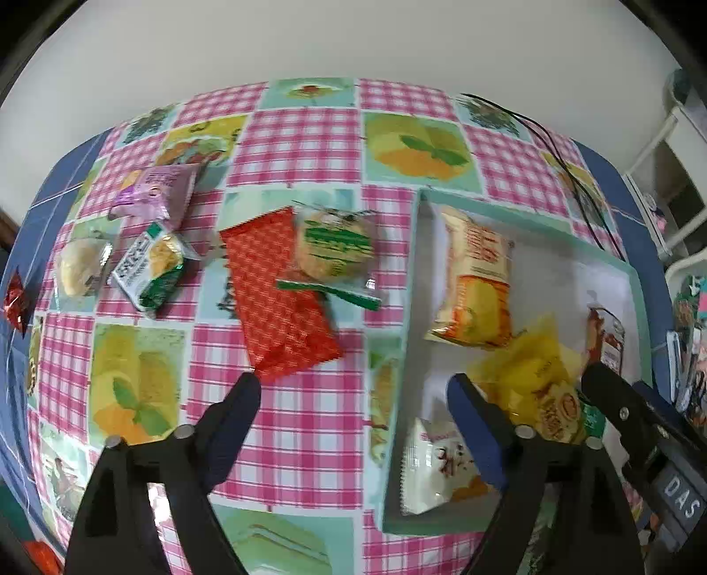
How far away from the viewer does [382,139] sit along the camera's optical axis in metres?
0.233

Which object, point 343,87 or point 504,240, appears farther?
point 343,87

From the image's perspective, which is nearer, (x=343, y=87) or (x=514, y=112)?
(x=343, y=87)

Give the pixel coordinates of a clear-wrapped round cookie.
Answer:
(333, 248)

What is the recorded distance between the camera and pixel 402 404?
6.37 inches

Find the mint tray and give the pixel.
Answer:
[636, 310]

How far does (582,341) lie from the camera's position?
0.589 ft

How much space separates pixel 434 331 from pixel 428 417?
0.186 ft

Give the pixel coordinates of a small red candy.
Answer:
[15, 301]

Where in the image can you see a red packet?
(278,291)

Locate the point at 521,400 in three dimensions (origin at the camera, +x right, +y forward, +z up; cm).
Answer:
(9.4, 12.3, -5.4)

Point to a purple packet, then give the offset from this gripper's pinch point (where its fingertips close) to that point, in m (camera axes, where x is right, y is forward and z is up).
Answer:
(154, 195), offset (-0.167, 0.041, 0.127)

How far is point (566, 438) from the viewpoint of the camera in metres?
0.109

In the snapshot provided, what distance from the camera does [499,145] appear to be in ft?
0.816

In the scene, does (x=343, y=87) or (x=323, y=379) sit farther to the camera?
(x=343, y=87)

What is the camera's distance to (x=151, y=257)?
0.160 m

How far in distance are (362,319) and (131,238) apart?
232 mm

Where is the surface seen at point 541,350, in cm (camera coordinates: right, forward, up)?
(11.8, 13.7, -2.9)

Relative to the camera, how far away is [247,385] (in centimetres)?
8.9

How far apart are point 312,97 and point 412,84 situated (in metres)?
0.146

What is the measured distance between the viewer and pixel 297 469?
0.147m

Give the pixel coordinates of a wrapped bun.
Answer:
(79,265)
